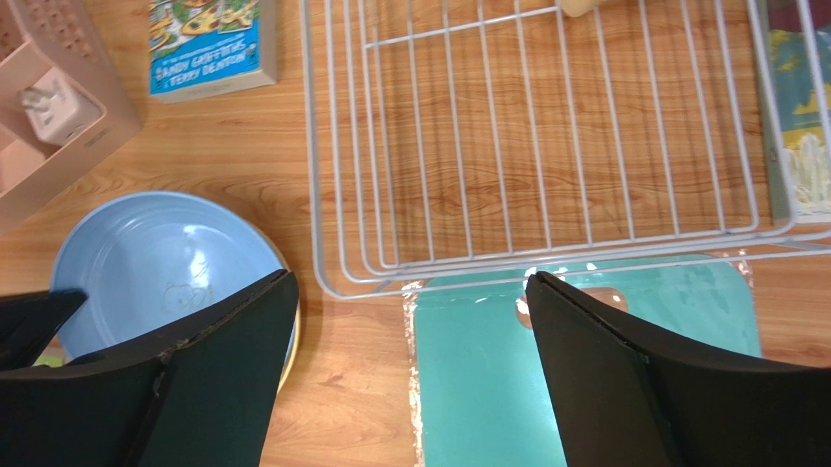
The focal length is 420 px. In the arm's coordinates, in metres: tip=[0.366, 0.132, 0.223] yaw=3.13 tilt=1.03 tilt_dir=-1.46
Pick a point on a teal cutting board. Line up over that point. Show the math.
Teal cutting board: at (489, 422)
Where the gripper would land: (462, 285)
Gap right in the image ≈ 0.018 m
Gap up in the image ≈ -0.110 m
Image right, in the arm's axes = (cos(yaw), sin(yaw)) = (cos(3.13), sin(3.13)) = (-1.000, 0.012)
Image up, in the arm's axes = (-sin(yaw), cos(yaw)) = (-0.012, -1.000)
Move = gap right · image right + gap up · image up = 0.018 · (-1.000, 0.012) + (-0.110) · (-0.012, -1.000) = (-0.017, 0.110) m
Target = tip + move = (0.366, 0.132) + (-0.017, 0.110) = (0.349, 0.242) m
Distance to move = √((-0.017)² + 0.110²) = 0.111 m
Lined up to begin with (within 0.02 m)? 0.111 ≥ 0.02, so no
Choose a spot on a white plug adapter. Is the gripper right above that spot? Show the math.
White plug adapter: at (62, 112)
Where the gripper would land: (462, 285)
Gap right in the image ≈ -0.360 m
Gap up in the image ≈ 0.160 m
Image right, in the arm's axes = (cos(yaw), sin(yaw)) = (cos(3.13), sin(3.13)) = (-1.000, 0.012)
Image up, in the arm's axes = (-sin(yaw), cos(yaw)) = (-0.012, -1.000)
Move = gap right · image right + gap up · image up = -0.360 · (-1.000, 0.012) + 0.160 · (-0.012, -1.000) = (0.358, -0.164) m
Target = tip + move = (0.366, 0.132) + (0.358, -0.164) = (0.724, -0.032) m
Distance to move = √(0.358² + (-0.164)²) = 0.394 m
Lined up (within 0.02 m)? 0.394 ≥ 0.02, so no
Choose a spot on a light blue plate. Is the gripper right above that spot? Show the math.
Light blue plate: at (163, 251)
Where the gripper would land: (462, 285)
Gap right in the image ≈ -0.262 m
Gap up in the image ≈ 0.031 m
Image right, in the arm's axes = (cos(yaw), sin(yaw)) = (cos(3.13), sin(3.13)) = (-1.000, 0.012)
Image up, in the arm's axes = (-sin(yaw), cos(yaw)) = (-0.012, -1.000)
Move = gap right · image right + gap up · image up = -0.262 · (-1.000, 0.012) + 0.031 · (-0.012, -1.000) = (0.262, -0.034) m
Target = tip + move = (0.366, 0.132) + (0.262, -0.034) = (0.628, 0.098) m
Distance to move = √(0.262² + (-0.034)²) = 0.264 m
Lined up (within 0.02 m)? 0.264 ≥ 0.02, so no
